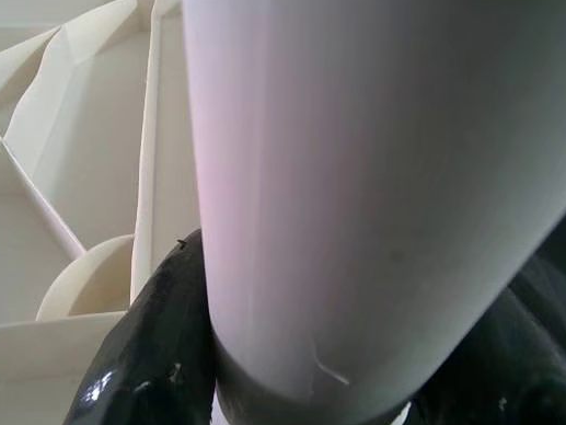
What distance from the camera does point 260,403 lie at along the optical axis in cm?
6.5

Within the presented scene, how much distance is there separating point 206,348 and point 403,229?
32 mm

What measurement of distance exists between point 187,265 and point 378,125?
1.53 inches

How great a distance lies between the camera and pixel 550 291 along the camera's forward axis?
205 mm

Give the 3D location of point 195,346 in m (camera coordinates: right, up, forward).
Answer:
(-0.012, -0.018, 0.061)

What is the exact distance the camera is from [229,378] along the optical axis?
0.216 ft

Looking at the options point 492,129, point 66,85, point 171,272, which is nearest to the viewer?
point 492,129

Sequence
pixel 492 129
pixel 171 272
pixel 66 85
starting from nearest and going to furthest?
pixel 492 129 → pixel 171 272 → pixel 66 85

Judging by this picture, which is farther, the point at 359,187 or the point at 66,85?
the point at 66,85

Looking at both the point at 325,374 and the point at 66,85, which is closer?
the point at 325,374

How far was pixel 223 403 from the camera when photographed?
71mm

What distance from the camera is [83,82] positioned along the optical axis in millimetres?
307

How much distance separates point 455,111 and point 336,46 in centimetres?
1.3

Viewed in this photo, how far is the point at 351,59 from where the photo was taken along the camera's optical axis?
0.04 meters

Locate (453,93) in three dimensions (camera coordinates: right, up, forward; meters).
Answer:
(0.016, 0.011, 0.042)

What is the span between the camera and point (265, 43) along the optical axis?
0.04 m

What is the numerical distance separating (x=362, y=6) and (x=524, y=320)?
5.1cm

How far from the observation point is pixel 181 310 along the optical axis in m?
0.06

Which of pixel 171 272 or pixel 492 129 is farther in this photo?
pixel 171 272

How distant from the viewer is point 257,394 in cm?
6.4

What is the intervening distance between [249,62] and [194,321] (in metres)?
0.04

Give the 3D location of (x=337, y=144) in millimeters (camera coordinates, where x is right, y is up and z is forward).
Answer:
(6, 7, 46)
